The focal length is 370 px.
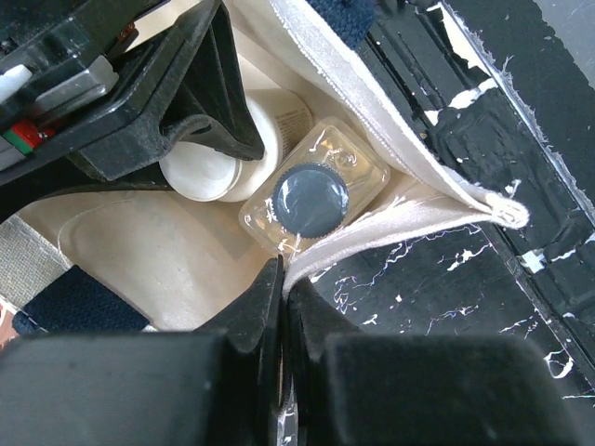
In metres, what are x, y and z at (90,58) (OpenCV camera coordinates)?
(-0.048, -0.040, 0.087)

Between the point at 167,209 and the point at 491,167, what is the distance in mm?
276

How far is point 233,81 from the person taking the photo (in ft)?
0.572

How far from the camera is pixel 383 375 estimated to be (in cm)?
3.1

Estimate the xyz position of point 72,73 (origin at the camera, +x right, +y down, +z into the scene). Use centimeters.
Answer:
(-5.2, -3.6, 8.6)

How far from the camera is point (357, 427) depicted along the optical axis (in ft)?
0.094

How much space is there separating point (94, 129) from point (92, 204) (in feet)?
0.316

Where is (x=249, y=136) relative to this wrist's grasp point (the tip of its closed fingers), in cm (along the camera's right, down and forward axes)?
(-1.9, -6.5, 3.8)

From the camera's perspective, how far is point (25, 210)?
0.491 ft

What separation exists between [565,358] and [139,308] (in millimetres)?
377

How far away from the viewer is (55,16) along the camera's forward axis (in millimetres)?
87

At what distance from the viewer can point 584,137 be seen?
11.95 inches

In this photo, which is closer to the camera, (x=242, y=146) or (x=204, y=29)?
(x=204, y=29)

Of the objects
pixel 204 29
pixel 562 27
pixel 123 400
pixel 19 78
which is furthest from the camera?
pixel 562 27

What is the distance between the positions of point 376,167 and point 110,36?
4.96 inches

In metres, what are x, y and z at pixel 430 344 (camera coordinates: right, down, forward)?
(0.013, 0.011, 0.033)

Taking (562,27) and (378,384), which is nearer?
(378,384)

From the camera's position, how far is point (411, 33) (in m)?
0.314

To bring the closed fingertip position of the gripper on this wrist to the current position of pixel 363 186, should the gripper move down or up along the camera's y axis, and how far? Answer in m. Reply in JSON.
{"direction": "up", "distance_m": 0.039}

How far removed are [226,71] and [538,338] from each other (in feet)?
1.169

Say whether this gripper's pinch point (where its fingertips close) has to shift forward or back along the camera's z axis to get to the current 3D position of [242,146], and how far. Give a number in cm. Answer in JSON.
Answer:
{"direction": "forward", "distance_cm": 2.5}

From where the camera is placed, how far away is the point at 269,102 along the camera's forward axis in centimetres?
21.3

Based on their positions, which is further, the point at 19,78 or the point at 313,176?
the point at 313,176

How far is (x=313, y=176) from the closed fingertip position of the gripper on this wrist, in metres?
0.045

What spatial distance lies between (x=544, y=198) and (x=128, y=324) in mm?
341

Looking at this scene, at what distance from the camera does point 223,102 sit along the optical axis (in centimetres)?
16.1

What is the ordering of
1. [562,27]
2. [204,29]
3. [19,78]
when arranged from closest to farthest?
[19,78], [204,29], [562,27]
